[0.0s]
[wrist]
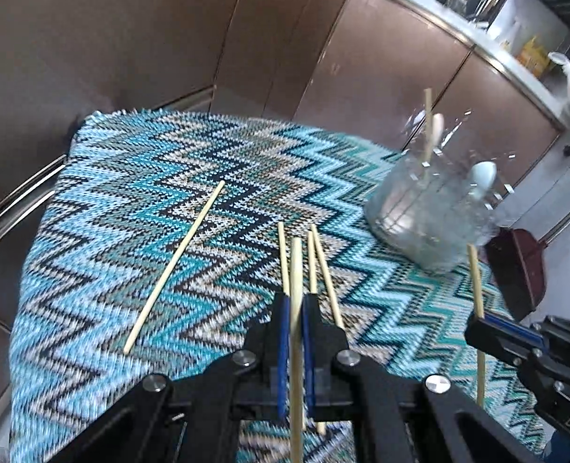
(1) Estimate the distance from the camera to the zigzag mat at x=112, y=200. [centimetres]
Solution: It's roughly 24.2 centimeters from the lens.
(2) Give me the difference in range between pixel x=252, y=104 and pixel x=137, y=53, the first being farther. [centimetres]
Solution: 43.8 centimeters behind.
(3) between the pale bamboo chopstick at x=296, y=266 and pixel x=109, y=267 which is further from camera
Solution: It's pixel x=109, y=267.
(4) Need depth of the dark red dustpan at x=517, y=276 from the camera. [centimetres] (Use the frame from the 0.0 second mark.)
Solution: I'd say 61.1 centimeters.
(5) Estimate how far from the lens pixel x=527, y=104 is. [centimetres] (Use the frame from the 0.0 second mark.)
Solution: 64.4 centimeters.
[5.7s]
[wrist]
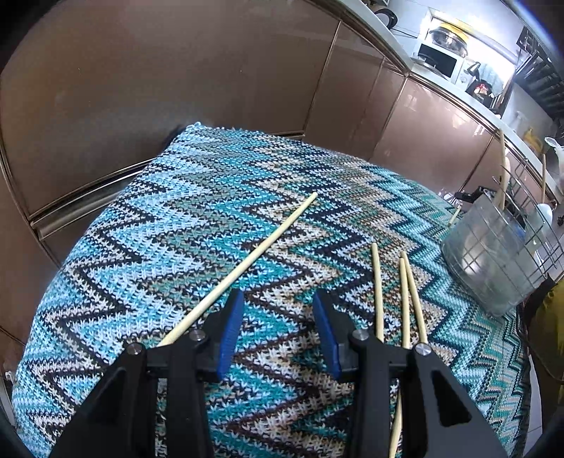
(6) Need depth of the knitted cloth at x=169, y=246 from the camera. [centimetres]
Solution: I'd say 13.7 centimeters.
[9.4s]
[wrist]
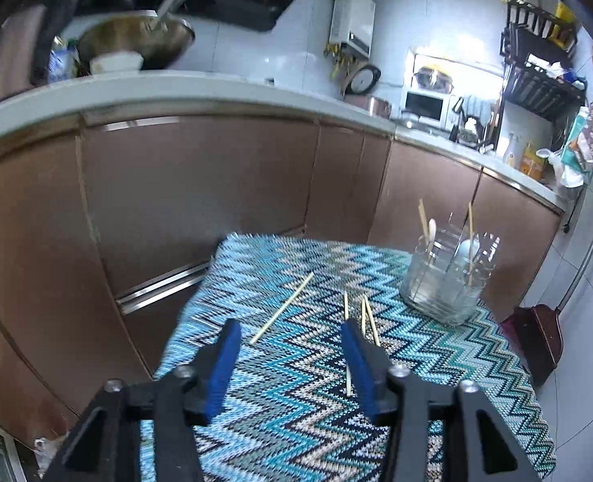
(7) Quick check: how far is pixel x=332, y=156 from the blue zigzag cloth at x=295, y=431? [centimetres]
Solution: approx 71.0 centimeters
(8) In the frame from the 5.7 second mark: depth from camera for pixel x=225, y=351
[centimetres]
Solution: The depth is 7.5 centimeters.
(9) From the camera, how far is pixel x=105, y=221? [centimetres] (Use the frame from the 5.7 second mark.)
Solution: Somewhere near 13.5 centimeters.
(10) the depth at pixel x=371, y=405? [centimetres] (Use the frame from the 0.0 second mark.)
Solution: Roughly 6.1 centimeters from the viewpoint.
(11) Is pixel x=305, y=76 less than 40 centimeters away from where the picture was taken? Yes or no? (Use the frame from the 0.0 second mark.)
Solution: No
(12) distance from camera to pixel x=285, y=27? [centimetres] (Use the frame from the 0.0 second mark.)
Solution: Around 57.6 centimeters.
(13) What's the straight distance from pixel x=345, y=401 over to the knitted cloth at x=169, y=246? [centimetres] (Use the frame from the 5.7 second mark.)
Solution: My estimate is 15.0 centimeters.
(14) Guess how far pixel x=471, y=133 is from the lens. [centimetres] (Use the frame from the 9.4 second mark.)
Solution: It's roughly 111.5 centimeters from the lens.
